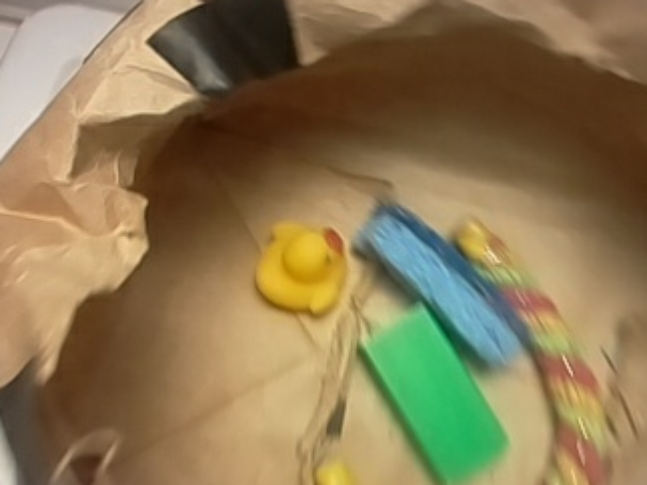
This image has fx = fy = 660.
The actual distance between the spot at pixel (x=327, y=251) and the spot at pixel (x=427, y=379) is close to 0.057 m.
Along the camera's viewing axis, the spot at pixel (x=75, y=241) is 0.156 m out.
The camera sees the spot at pixel (x=409, y=317) at a depth of 0.236 m.
Measured from the camera, the spot at pixel (x=427, y=379) is 0.230 m away.
The spot at pixel (x=327, y=251) has a depth from the camera of 0.234 m.
